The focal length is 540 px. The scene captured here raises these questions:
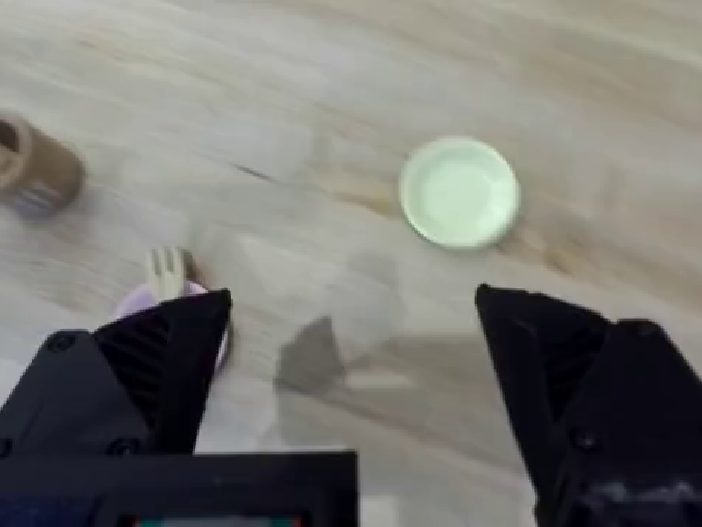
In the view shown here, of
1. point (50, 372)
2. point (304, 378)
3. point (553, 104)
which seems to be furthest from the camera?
point (553, 104)

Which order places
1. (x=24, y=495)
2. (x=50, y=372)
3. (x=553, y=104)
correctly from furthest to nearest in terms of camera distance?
(x=553, y=104)
(x=50, y=372)
(x=24, y=495)

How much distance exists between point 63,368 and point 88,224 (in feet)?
0.93

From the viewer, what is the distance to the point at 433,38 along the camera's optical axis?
404 millimetres

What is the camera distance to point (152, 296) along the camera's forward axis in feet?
1.20

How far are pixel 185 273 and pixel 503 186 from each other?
22.6cm

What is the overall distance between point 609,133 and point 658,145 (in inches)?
1.40

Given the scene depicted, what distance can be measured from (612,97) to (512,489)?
283 millimetres

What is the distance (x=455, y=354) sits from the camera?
0.36 metres

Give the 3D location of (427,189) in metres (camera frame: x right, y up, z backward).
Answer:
(0.054, 0.052, -0.376)

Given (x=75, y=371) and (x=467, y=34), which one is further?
(x=467, y=34)

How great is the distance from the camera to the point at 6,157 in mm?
362

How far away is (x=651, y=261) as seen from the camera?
0.37 m

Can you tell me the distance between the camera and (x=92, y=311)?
1.231ft

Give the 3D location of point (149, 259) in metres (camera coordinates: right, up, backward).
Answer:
(-0.137, 0.003, -0.364)

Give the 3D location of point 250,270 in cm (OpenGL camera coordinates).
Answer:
(-7.0, -0.5, -37.5)

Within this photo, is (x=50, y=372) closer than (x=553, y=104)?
Yes

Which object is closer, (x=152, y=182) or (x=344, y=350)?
(x=344, y=350)

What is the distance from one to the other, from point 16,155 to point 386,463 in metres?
0.33

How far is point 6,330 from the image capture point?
375 mm

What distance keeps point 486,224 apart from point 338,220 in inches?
4.03

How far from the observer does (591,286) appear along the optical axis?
14.33 inches

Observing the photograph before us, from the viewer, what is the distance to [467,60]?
1.309ft
